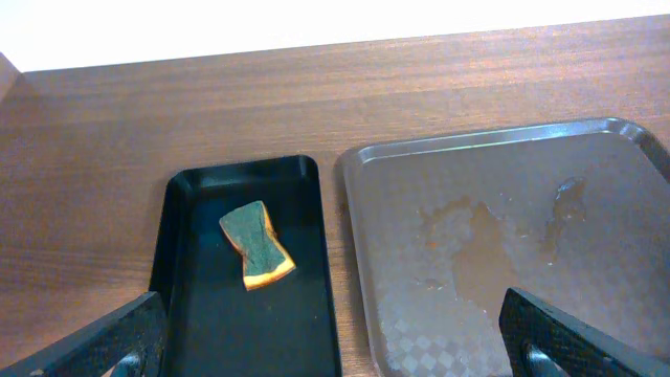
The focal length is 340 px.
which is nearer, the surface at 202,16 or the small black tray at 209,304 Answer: the small black tray at 209,304
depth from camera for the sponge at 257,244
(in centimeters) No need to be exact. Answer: approximately 37cm
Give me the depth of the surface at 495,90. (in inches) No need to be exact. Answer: approximately 21in
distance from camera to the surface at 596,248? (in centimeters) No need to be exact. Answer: approximately 38cm
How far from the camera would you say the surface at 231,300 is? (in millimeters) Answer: approximately 369mm
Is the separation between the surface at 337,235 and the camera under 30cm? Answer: no
